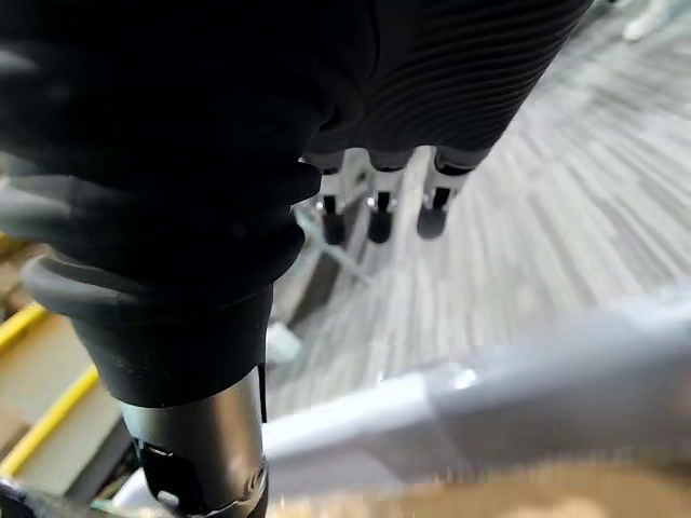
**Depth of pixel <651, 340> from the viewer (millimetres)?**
Close to 102 mm.

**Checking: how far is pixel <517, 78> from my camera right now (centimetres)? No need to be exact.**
Somewhere near 7 cm.

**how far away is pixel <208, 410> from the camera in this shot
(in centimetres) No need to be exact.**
Close to 7 cm.

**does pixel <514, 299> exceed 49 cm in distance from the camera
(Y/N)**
Y.

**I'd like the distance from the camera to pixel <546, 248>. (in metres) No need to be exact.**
0.78 m.

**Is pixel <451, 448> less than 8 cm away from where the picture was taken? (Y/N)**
N.

